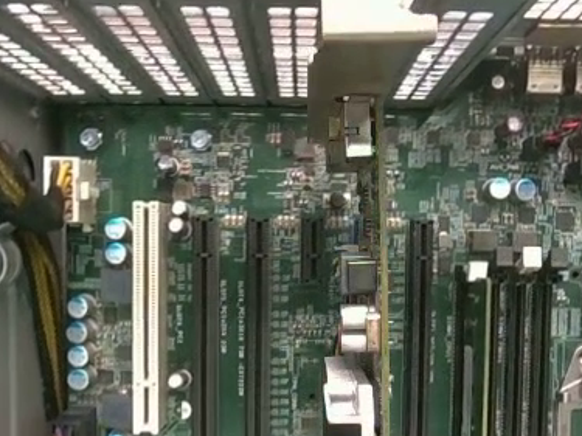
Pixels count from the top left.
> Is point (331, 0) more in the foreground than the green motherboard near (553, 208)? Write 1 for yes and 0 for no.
1
